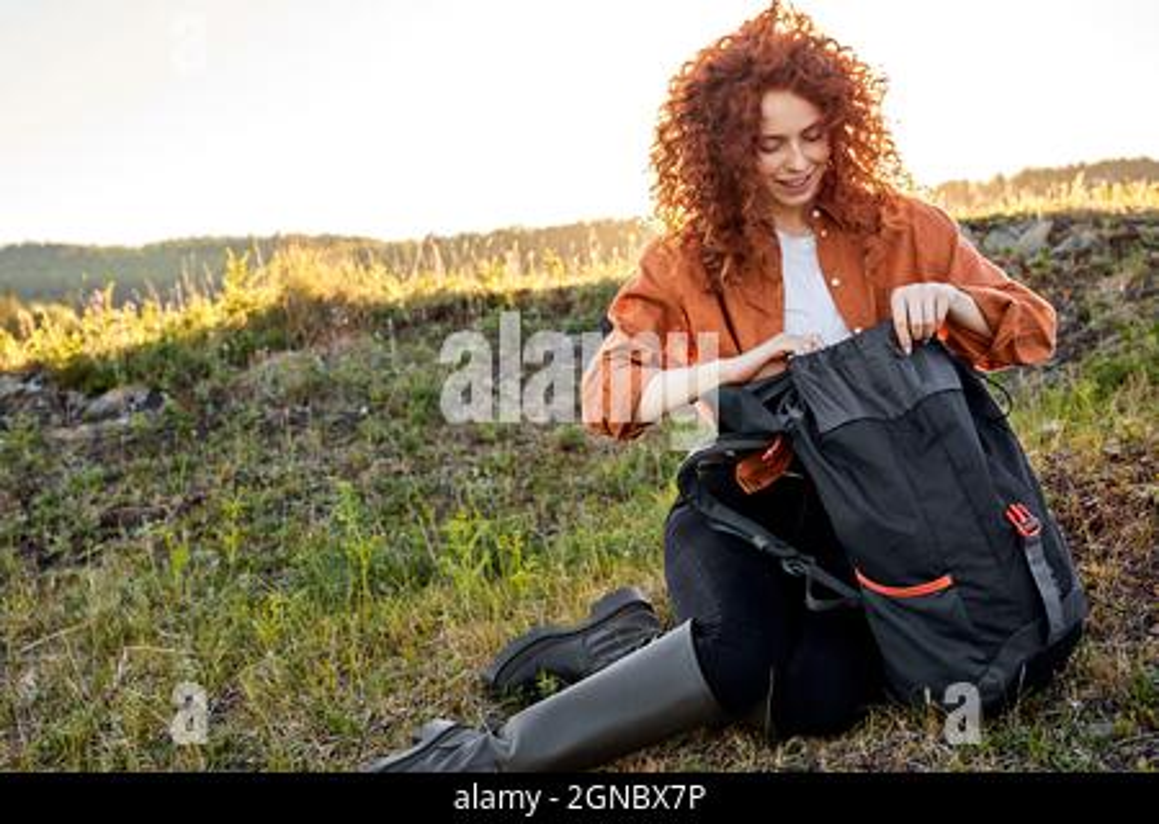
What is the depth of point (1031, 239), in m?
7.258
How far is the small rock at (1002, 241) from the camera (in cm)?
742.6
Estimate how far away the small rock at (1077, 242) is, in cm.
698.8
